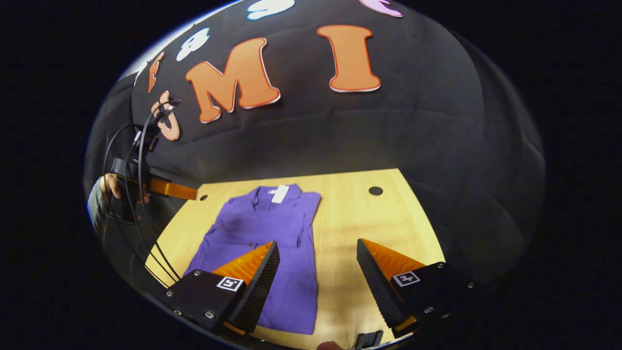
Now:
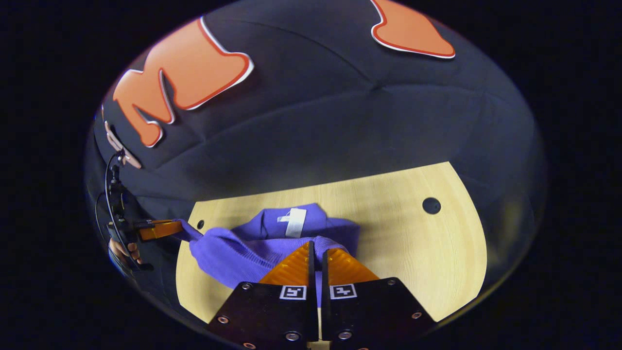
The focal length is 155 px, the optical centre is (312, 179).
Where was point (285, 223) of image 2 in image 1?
[273, 195]
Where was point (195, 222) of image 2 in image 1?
[200, 195]
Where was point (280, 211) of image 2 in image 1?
[271, 188]
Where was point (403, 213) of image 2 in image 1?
[353, 194]
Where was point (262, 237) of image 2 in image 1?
[254, 203]
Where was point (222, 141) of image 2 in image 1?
[252, 131]
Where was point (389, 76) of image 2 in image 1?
[339, 107]
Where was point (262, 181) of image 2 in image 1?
[265, 165]
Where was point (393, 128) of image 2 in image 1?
[345, 136]
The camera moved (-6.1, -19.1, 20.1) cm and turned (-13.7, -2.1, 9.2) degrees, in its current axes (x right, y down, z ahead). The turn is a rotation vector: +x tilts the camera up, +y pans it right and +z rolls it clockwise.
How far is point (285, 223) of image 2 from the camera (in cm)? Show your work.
Same point in image 1: (273, 195)
Lens distortion: too large to triangulate
Depth ≈ 40.4 cm
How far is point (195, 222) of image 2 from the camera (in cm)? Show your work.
Same point in image 1: (200, 195)
Lens distortion: too large to triangulate
Depth ≈ 53.7 cm
